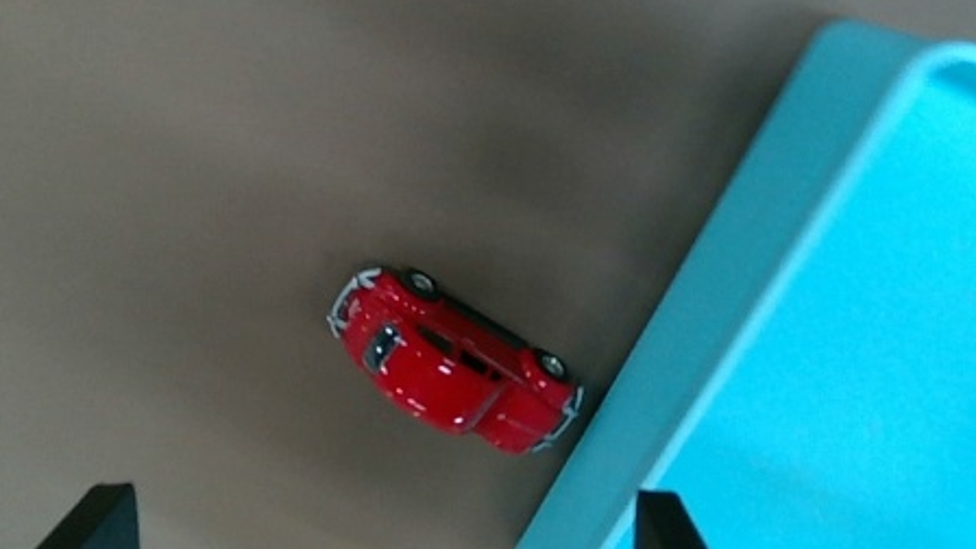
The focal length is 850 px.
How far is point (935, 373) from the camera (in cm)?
36.0
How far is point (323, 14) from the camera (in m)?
0.33
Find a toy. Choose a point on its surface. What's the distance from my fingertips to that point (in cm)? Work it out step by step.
Where the fingertips would meet: pixel (394, 510), depth: about 16.4 cm
Toy: pixel (458, 360), depth: about 34.7 cm
Forward = object depth - fingertip depth = 34.7 - 16.4 = 18.3 cm
Right of the fingertips: about 1.4 cm
Down from the fingertips: about 0.5 cm
Total distance = sqrt(forward^2 + right^2 + down^2) = sqrt(18.3^2 + 1.4^2 + 0.5^2) = 18.4 cm
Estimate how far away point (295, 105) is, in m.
0.35
